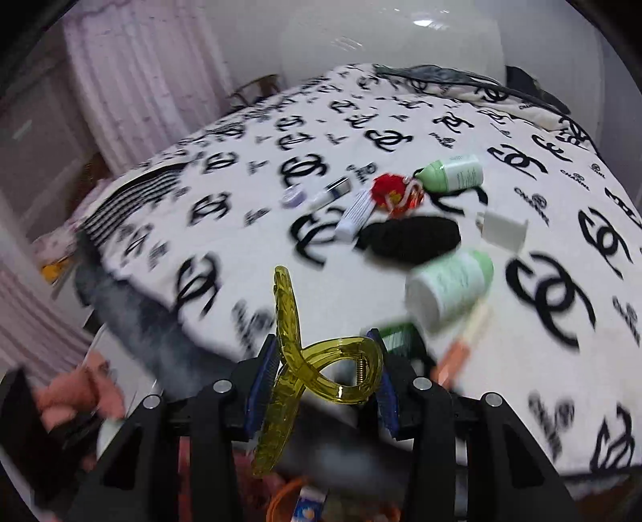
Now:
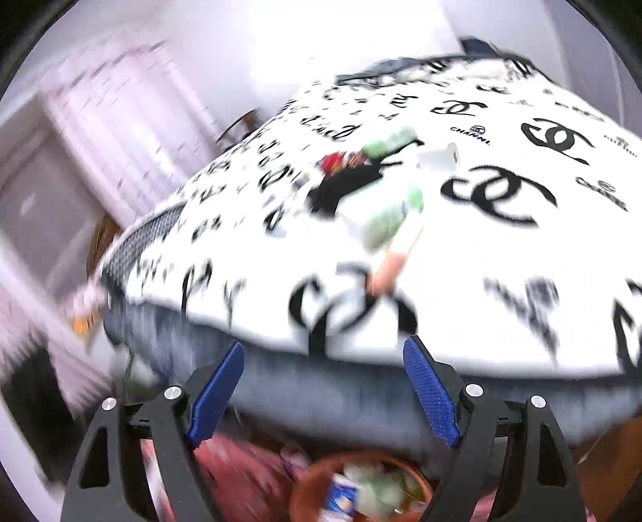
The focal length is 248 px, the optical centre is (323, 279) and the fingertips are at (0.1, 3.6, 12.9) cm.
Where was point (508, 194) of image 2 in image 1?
[564, 306]
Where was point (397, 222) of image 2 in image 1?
[466, 305]
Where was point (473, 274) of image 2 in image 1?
[525, 386]
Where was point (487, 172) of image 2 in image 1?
[548, 267]
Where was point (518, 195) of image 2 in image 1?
[571, 309]
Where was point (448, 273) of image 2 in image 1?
[504, 381]
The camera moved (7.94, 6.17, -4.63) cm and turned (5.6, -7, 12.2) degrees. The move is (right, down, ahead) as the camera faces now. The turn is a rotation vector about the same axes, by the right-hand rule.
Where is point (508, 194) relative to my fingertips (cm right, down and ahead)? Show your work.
In image 1: (564, 306)
Lens distortion: too large to triangulate
Estimated depth ~ 16.4 cm
Right of the camera ~ 16.5 cm
Down from the camera ~ -7.5 cm
Offset = (right, down, depth) - fingertips = (16.5, -7.5, 16.4) - (0.1, 3.6, 12.9) = (16.4, -11.1, 3.5) cm
Between the fingers? no
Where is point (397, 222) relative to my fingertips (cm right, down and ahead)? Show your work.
In image 1: (466, 305)
Lens distortion: too large to triangulate
Estimated depth ~ 20.2 cm
Right of the camera ~ 6.3 cm
Down from the camera ~ -4.9 cm
Offset = (right, down, depth) - fingertips = (6.3, -4.9, 20.2) - (0.1, 3.6, 12.9) = (6.2, -8.5, 7.3) cm
Between the fingers? no
